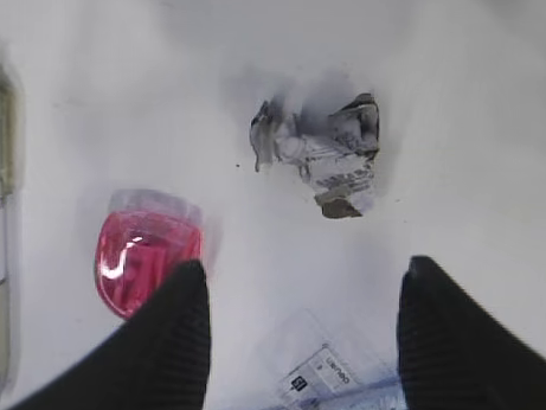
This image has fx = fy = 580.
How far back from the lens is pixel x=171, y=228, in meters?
0.228 m.
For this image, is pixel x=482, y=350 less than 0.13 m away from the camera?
Yes.
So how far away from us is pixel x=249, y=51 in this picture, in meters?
0.220 m.
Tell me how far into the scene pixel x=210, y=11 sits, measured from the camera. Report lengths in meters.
0.219 m.
